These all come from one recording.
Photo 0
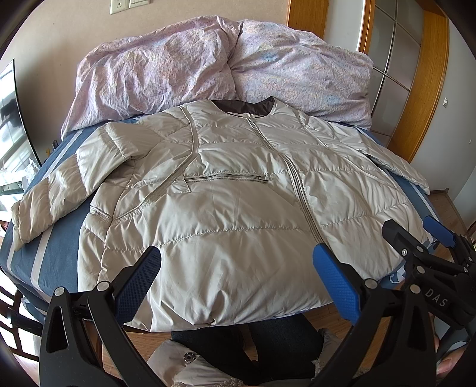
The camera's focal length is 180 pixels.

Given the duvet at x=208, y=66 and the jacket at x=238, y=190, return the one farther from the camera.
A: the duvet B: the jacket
A: the duvet
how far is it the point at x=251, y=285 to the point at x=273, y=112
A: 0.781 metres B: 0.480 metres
B: 0.480 metres
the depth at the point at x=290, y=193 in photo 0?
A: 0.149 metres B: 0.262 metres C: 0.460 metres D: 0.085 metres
B: 0.262 metres
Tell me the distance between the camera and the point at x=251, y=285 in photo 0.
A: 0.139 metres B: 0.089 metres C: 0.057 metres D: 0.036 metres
A: 0.139 metres
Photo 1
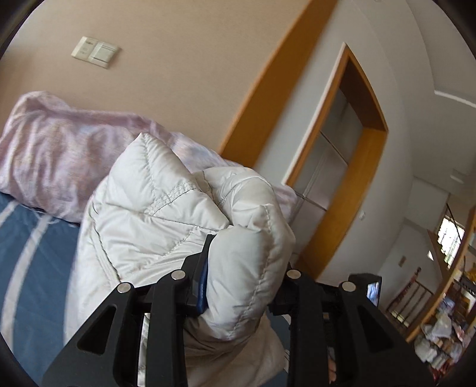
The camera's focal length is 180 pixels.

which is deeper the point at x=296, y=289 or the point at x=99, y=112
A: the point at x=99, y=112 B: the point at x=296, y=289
A: the point at x=99, y=112
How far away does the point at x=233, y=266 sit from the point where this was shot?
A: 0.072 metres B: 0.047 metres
A: 0.072 metres
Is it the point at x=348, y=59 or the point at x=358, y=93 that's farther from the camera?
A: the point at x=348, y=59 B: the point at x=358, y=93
B: the point at x=358, y=93
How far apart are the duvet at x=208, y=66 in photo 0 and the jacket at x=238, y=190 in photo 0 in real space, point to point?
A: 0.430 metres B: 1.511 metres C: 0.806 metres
A: 0.430 metres
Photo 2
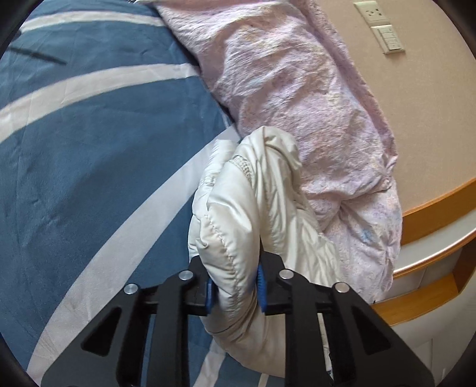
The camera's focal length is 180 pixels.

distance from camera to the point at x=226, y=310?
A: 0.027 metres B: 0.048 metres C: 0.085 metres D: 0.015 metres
C: 0.085 metres
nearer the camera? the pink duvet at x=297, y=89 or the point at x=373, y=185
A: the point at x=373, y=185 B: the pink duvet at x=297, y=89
B: the pink duvet at x=297, y=89
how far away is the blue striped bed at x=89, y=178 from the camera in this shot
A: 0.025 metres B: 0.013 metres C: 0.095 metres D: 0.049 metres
C: 0.095 metres
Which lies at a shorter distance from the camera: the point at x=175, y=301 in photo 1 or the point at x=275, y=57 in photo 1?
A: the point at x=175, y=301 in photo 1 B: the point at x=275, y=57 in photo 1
A: the point at x=175, y=301 in photo 1
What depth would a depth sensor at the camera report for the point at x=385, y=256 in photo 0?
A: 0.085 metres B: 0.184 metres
B: 0.184 metres
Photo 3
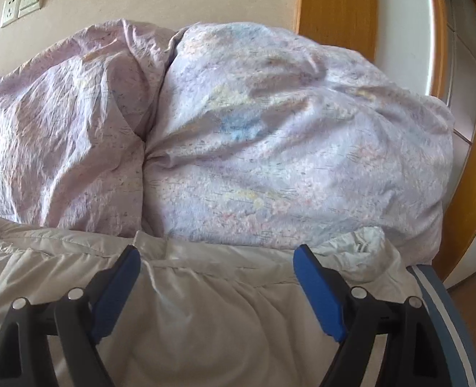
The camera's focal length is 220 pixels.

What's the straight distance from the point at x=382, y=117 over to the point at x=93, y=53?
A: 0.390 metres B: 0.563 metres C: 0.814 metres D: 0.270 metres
A: 0.390 metres
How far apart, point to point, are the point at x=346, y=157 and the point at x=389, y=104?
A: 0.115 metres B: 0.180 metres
A: 0.115 metres
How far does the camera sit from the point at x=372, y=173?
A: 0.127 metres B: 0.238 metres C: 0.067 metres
B: 0.238 metres
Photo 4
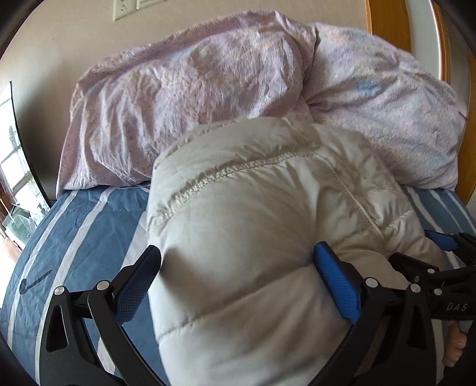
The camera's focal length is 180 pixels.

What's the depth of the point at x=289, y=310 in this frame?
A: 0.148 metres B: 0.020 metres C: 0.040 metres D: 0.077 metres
D: 0.077 metres
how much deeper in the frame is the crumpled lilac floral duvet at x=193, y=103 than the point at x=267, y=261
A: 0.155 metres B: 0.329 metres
A: 0.155 metres
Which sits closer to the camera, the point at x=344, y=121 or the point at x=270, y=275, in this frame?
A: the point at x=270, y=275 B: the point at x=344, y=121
A: the point at x=270, y=275
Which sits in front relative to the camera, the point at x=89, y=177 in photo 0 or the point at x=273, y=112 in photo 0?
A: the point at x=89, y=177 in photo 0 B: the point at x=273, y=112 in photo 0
A: the point at x=89, y=177 in photo 0
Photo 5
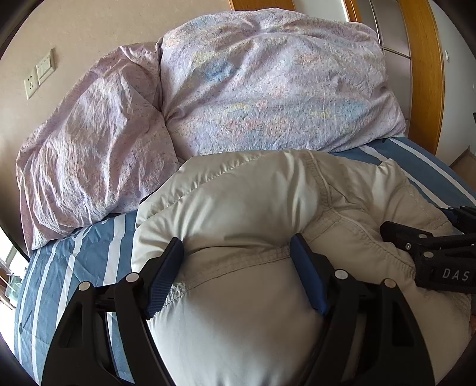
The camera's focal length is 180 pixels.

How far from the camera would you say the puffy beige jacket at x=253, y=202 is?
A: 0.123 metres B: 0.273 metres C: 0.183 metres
A: 0.123 metres
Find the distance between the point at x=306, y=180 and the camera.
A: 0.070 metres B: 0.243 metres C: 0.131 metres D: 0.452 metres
C: 0.131 metres
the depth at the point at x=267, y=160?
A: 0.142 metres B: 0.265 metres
A: 0.142 metres
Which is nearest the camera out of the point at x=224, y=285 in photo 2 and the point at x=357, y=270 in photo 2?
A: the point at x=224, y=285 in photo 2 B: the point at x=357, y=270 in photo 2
A: the point at x=224, y=285 in photo 2
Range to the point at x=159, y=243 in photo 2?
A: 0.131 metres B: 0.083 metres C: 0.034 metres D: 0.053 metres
A: 0.131 metres
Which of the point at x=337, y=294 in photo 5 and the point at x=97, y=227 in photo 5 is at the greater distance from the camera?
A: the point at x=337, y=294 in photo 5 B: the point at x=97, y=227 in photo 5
B: the point at x=97, y=227 in photo 5
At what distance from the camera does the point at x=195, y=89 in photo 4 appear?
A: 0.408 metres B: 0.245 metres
B: 0.245 metres
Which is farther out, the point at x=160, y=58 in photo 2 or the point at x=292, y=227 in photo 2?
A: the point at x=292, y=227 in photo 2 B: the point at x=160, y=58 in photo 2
B: the point at x=160, y=58 in photo 2
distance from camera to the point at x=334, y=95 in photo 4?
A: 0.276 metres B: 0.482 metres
A: 0.276 metres
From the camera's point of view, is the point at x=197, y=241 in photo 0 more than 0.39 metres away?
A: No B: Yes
A: No
